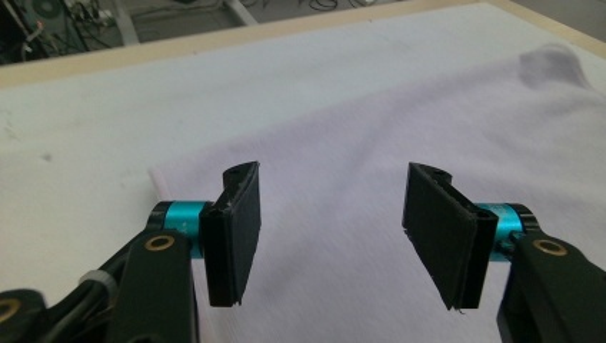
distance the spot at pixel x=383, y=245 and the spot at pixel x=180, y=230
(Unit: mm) 125 millimeters.
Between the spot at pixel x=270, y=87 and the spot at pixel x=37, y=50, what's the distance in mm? 1367 millimeters.
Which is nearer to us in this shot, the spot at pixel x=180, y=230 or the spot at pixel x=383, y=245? The spot at pixel x=180, y=230.
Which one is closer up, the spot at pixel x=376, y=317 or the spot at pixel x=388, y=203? The spot at pixel x=376, y=317.
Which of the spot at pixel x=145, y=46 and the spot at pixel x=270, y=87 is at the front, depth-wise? The spot at pixel x=270, y=87.
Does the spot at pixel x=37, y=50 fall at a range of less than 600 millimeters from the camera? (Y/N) N.
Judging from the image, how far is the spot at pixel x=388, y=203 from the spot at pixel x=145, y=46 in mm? 277 millimeters.
